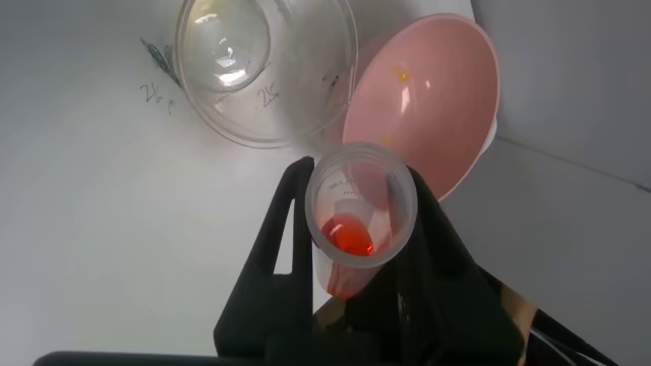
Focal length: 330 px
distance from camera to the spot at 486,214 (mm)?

467 mm

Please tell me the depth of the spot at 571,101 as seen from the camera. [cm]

30.3 cm

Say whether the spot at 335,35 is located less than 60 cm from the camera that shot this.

yes

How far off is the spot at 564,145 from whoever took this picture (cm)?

35.3 cm

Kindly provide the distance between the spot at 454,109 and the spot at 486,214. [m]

0.236 m

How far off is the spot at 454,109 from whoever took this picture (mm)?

292 mm

